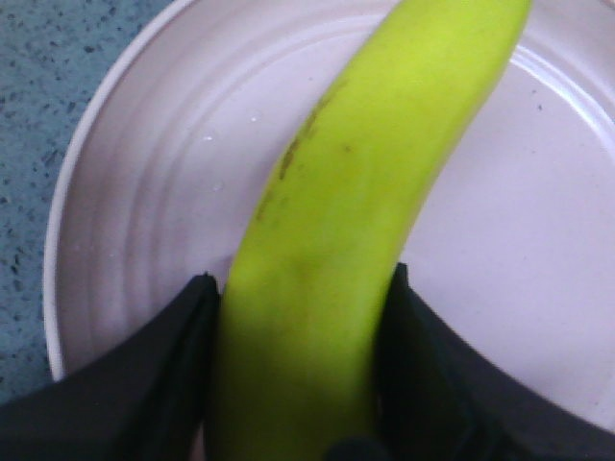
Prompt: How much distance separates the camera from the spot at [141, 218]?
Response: 140 millimetres.

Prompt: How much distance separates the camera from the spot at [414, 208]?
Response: 121 millimetres.

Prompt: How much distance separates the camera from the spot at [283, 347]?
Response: 104 millimetres.

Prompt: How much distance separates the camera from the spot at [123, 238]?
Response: 135 millimetres.

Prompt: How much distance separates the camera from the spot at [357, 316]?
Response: 108 millimetres.

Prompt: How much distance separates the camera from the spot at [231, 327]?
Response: 110 millimetres.

